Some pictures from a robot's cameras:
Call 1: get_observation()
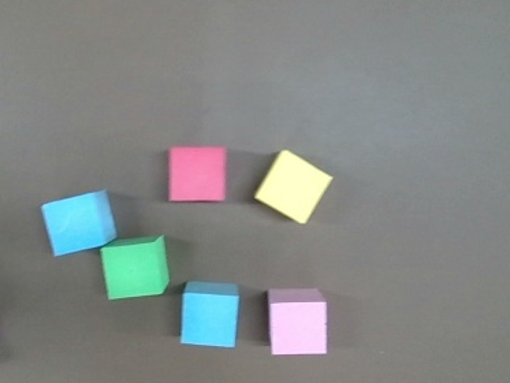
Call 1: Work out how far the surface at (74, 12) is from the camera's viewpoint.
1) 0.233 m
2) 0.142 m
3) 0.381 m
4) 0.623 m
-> 4) 0.623 m
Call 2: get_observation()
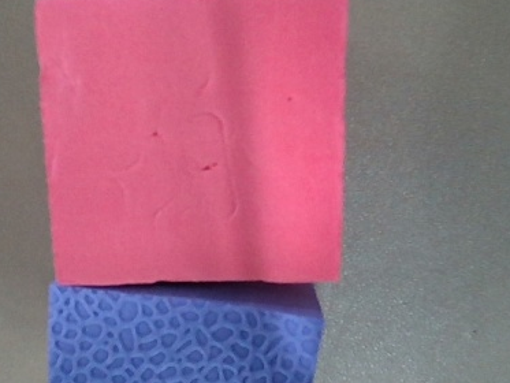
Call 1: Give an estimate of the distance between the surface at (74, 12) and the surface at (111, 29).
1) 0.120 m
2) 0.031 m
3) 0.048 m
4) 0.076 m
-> 3) 0.048 m
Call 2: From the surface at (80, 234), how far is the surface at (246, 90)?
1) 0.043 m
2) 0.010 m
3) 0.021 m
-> 1) 0.043 m
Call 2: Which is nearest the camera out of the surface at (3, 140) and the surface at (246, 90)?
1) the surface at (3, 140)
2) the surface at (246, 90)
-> 2) the surface at (246, 90)
